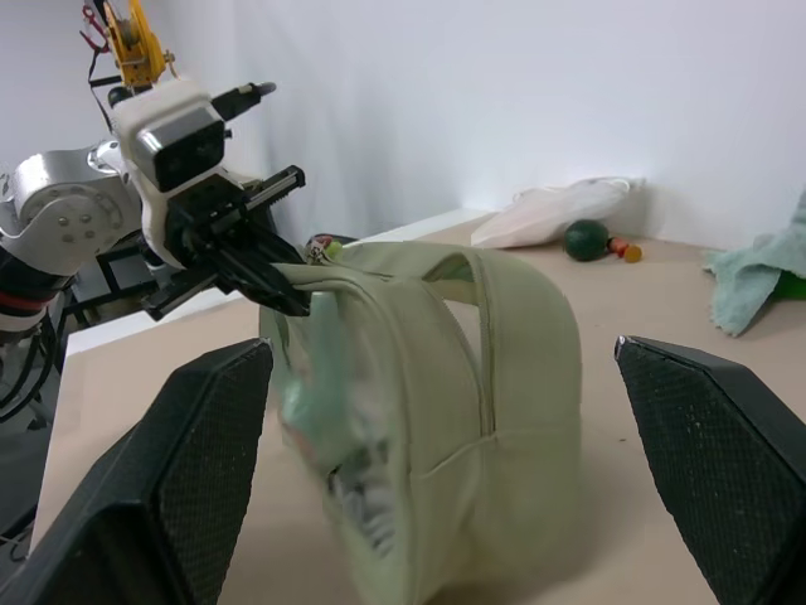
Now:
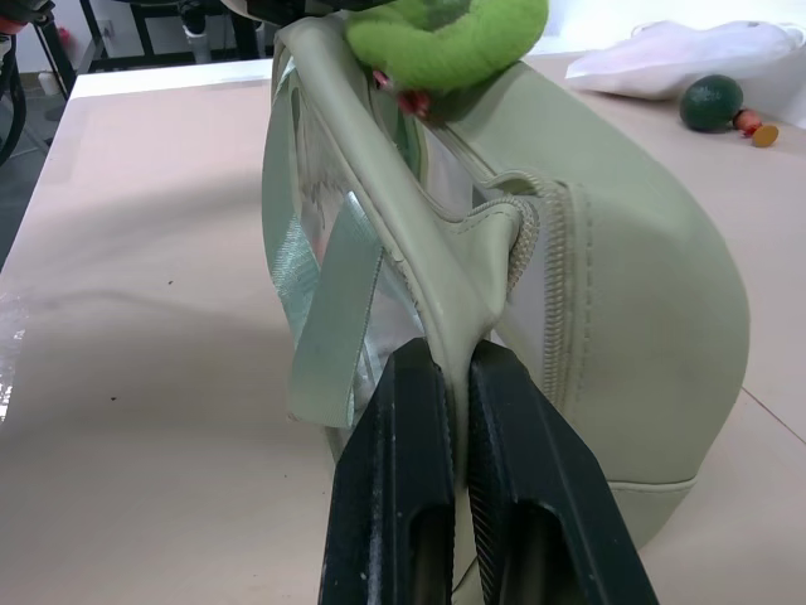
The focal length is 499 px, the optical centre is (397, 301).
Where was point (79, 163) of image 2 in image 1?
[85, 411]
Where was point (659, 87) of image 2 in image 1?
[544, 236]
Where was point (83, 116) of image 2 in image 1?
[81, 369]
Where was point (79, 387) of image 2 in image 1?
out of view
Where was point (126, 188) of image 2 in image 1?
[130, 423]
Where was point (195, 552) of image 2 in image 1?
out of view
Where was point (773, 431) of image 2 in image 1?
hidden
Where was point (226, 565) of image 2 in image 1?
out of view
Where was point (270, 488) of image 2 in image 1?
out of view
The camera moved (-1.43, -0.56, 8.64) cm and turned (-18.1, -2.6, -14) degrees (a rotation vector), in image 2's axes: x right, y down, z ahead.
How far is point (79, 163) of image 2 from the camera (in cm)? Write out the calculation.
In image 1: (85, 411)
Lens distortion: small
Without the rotation = (85, 411) rotated by (18.1, 2.6, 14) degrees = (116, 178)
Shift in x = 116 - 79 = 37 px
Pixels from centre = 116 - 397 = -281 px
Depth = (focal length × move right - pixels from centre × move ahead) / shift = (499 × (-1.43) - (-281) × 8.64) / 37 = (-713.57 - (-2427.84)) / 37 = 1714.27 / 37 = 46.3 cm
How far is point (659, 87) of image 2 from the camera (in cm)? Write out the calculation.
In image 1: (544, 236)
Lens distortion: small
Without the rotation = (544, 236) rotated by (18.1, 2.6, 14) degrees = (616, 109)
Shift in x = 616 - 659 = -43 px
Pixels from centre = 616 - 397 = 219 px
Depth = (focal length × move right - pixels from centre × move ahead) / shift = (499 × (-1.43) - 219 × 8.64) / (-43) = (-713.57 - 1892.16) / (-43) = -2605.73 / (-43) = 60.6 cm
